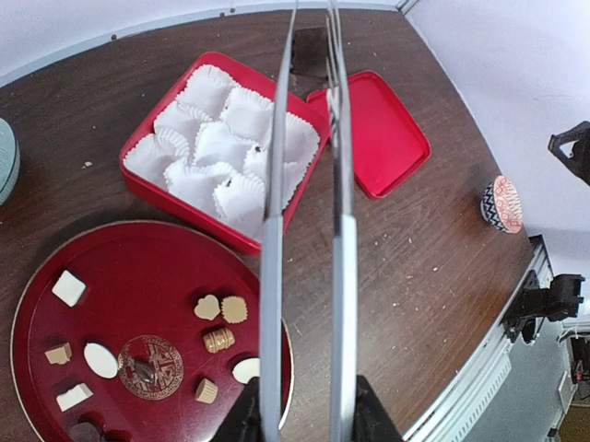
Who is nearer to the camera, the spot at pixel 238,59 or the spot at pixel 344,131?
the spot at pixel 344,131
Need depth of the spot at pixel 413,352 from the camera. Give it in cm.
~41.4 cm
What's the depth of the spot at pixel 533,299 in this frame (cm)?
~52.4 cm
